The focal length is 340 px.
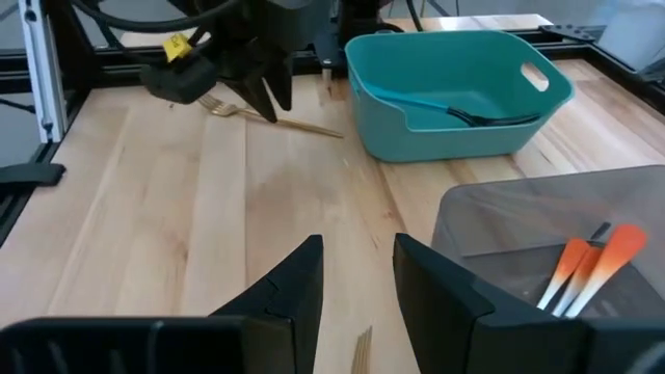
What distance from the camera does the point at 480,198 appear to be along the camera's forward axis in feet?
1.06

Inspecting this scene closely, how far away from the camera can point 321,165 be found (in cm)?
35.0

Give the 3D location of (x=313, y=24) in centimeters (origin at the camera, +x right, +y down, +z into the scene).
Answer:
(-1.2, -11.8, 24.4)

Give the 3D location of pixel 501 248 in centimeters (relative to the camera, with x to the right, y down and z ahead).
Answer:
(14.6, 5.2, 28.8)

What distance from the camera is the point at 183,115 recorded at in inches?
15.81

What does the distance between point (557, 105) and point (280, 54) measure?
258 mm

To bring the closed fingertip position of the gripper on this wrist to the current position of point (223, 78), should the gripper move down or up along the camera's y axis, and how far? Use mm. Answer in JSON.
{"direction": "up", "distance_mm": 106}

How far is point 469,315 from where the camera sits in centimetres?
6.2

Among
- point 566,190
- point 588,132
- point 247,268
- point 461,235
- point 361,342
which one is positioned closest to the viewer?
point 361,342

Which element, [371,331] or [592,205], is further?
[592,205]

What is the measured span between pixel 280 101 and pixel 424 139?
0.15 meters

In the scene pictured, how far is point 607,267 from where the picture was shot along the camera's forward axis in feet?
0.86

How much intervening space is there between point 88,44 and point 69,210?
0.761 ft

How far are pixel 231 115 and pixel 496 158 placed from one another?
0.30 metres

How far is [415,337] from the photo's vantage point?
0.09 metres

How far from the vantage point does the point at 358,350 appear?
0.23m

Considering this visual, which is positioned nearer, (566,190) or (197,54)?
(197,54)

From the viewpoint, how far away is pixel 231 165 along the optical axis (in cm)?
34.6

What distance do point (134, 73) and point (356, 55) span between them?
288mm

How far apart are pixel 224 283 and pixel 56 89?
30.6 centimetres

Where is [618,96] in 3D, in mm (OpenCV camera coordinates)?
(399, -127, 463)

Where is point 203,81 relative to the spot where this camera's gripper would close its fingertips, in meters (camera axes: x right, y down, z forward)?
(-0.101, -0.094, 0.129)

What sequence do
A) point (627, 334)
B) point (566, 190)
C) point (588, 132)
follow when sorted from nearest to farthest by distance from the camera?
point (627, 334)
point (566, 190)
point (588, 132)

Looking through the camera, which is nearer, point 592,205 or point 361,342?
point 361,342

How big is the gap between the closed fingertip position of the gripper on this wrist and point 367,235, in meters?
0.19

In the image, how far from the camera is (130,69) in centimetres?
43.9

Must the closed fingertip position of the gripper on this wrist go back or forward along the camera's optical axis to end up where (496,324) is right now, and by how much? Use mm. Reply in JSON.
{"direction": "back", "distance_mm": 53}
